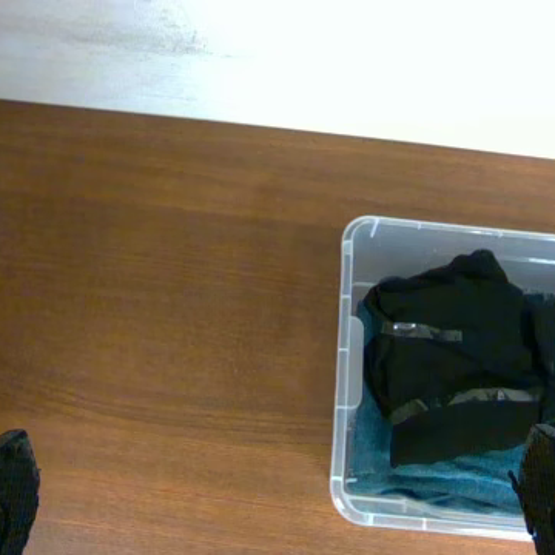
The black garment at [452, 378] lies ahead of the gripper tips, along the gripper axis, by 0.291 metres.
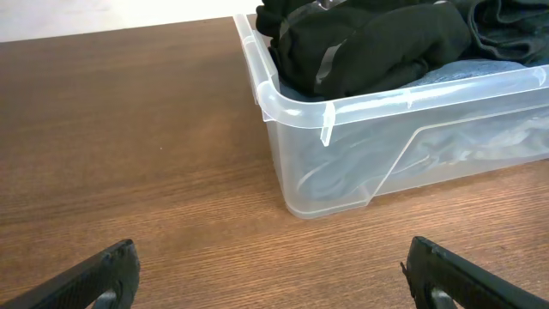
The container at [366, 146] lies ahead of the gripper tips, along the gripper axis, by 0.092 metres.
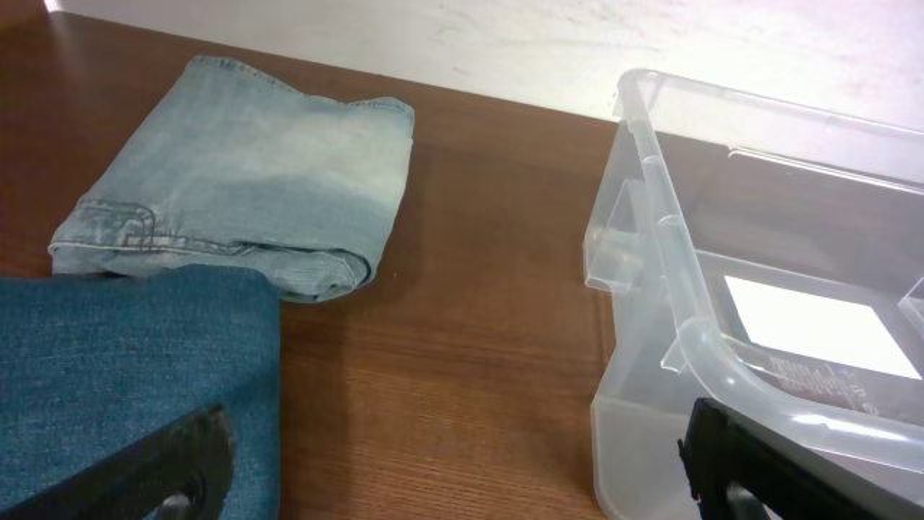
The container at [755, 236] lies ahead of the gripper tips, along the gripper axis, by 0.291 metres.
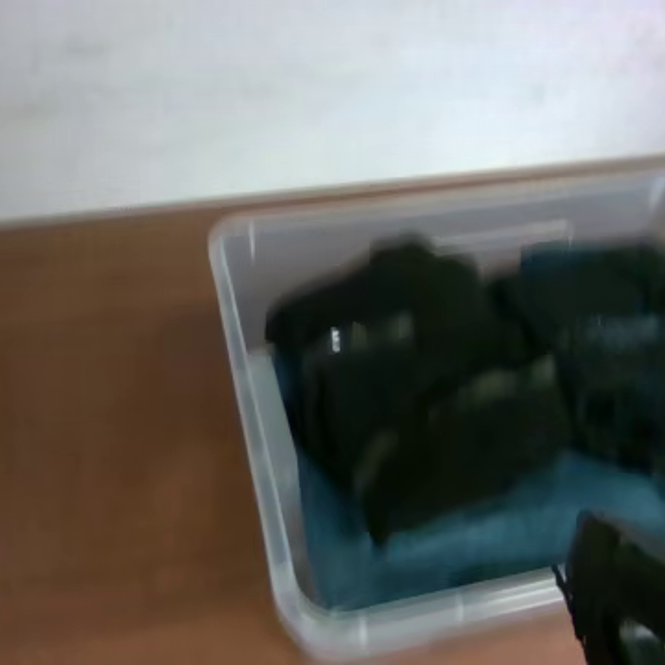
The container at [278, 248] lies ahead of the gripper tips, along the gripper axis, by 0.345 metres.
